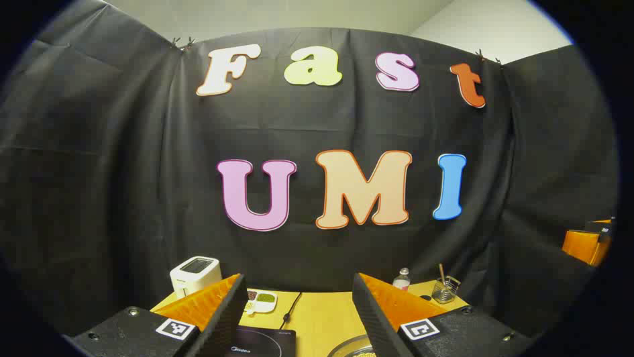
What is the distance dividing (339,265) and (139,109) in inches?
43.07

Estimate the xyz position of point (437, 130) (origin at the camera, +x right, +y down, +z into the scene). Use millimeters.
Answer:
(477, -215, 736)

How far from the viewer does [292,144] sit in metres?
0.761

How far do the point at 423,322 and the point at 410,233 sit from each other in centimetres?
79.4

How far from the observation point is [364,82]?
30.16 inches

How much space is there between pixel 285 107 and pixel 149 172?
0.660 m

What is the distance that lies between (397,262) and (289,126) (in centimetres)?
74.3

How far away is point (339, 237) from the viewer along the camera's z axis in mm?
762

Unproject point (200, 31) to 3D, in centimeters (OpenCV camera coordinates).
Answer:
(-65.6, -98.7, 82.3)

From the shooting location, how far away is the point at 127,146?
58.3 cm

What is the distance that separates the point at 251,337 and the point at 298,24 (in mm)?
1461

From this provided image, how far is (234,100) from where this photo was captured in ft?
2.479

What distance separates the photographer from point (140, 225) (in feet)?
2.130

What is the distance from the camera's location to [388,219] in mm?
759

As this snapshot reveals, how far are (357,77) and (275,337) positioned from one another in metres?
1.038

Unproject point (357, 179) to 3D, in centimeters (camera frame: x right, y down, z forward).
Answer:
(14.7, 0.4, 75.9)

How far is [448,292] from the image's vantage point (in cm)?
58.0

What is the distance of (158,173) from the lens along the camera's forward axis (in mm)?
766
